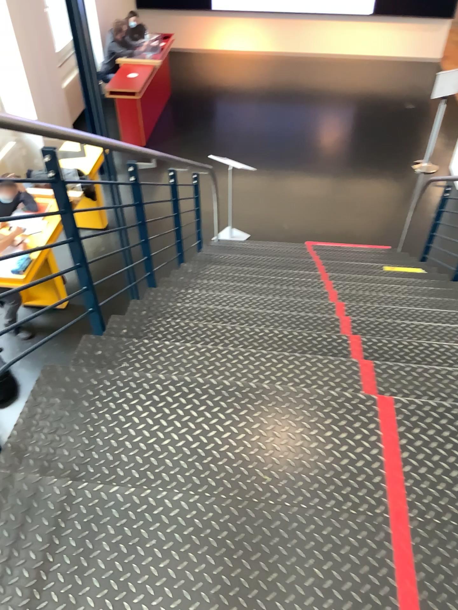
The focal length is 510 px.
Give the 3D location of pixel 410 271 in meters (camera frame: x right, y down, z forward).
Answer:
(1.56, -0.23, 4.35)

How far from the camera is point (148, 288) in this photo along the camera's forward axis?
126 inches

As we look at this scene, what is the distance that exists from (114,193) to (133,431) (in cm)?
139

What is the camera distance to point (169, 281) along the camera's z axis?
3.46 metres

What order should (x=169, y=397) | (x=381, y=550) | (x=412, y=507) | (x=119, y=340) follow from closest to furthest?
(x=381, y=550) → (x=412, y=507) → (x=169, y=397) → (x=119, y=340)

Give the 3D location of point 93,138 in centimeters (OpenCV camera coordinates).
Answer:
(-47, -56, 178)

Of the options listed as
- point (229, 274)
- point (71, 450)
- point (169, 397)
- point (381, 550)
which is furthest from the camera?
point (229, 274)

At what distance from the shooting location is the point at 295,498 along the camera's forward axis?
1.39 metres

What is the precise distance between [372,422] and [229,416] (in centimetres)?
45

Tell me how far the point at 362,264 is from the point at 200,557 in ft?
12.1

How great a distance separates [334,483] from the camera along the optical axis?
141 centimetres

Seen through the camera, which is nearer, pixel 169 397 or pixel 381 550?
pixel 381 550

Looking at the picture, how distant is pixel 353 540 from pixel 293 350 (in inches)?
36.3

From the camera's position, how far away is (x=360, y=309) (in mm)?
2844

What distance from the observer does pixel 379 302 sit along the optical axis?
307 centimetres

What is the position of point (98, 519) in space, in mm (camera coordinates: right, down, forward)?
(-346, 587, 1348)

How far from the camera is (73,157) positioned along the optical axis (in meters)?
1.92

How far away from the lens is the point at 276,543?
1.30 meters

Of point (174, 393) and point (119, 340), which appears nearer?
point (174, 393)

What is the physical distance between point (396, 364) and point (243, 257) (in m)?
2.61

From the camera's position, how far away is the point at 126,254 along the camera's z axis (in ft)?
9.45

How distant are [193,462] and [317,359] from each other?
2.48ft

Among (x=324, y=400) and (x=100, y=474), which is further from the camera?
(x=324, y=400)
